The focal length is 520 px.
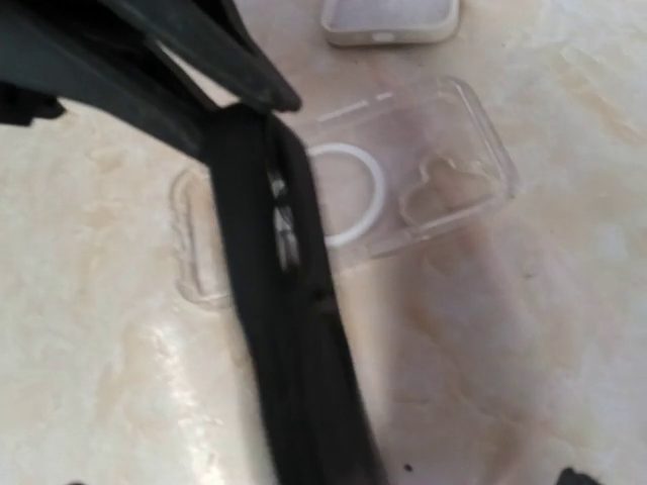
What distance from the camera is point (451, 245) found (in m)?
0.21

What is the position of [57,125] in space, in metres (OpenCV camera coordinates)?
(-0.173, -0.077, 0.314)

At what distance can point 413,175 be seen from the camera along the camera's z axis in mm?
230

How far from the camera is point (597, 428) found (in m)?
0.17

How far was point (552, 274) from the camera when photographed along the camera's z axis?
19.5cm

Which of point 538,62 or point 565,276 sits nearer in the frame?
point 565,276

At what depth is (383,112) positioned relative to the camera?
24.9 centimetres

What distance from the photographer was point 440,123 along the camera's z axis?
0.24 m

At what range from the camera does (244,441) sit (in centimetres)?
19.8

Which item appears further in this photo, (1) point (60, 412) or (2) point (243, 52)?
(1) point (60, 412)

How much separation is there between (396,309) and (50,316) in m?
0.18

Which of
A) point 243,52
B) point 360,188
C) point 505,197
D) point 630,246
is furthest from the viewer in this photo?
point 360,188

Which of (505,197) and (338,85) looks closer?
(505,197)

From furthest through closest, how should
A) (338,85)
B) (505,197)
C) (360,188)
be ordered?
1. (338,85)
2. (360,188)
3. (505,197)

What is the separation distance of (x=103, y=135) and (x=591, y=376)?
0.29 m

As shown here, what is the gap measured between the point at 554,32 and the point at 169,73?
218mm

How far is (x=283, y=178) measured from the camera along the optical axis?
108 millimetres

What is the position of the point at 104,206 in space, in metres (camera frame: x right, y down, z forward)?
(-0.118, -0.020, 0.271)

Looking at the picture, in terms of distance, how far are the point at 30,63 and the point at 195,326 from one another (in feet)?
0.48

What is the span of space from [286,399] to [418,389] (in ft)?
0.39

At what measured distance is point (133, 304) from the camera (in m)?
0.24

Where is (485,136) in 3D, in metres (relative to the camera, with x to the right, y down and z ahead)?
(0.077, -0.049, 0.229)

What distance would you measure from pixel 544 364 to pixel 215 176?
144 millimetres
